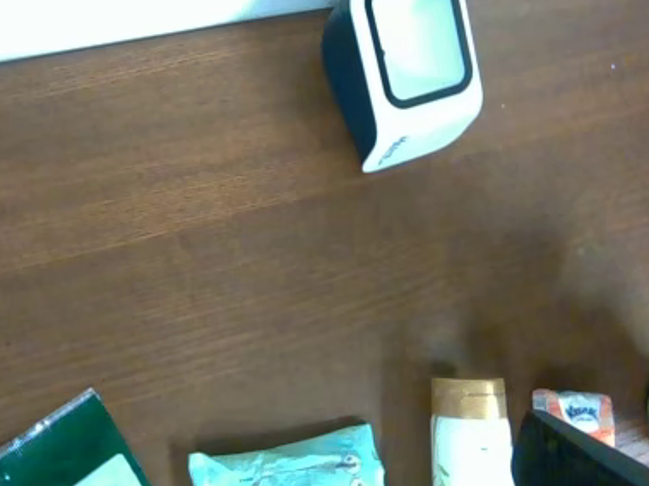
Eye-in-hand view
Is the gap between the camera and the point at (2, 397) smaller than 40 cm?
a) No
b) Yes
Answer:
b
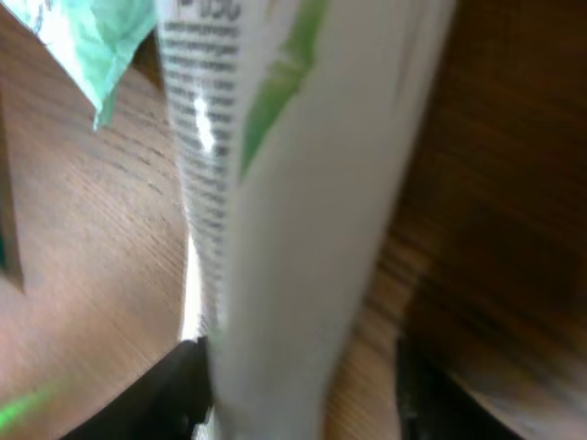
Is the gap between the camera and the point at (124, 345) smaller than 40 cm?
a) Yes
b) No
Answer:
a
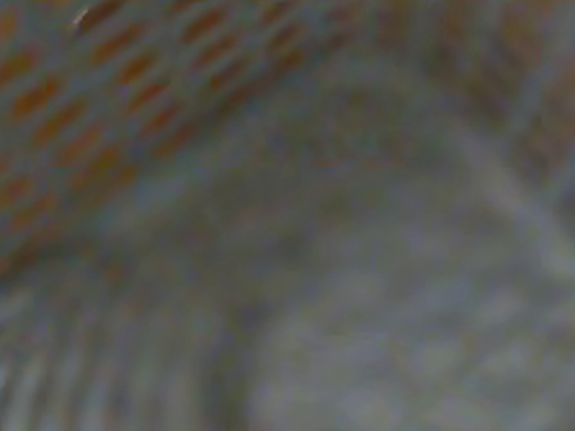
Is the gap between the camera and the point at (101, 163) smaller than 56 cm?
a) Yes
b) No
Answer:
a
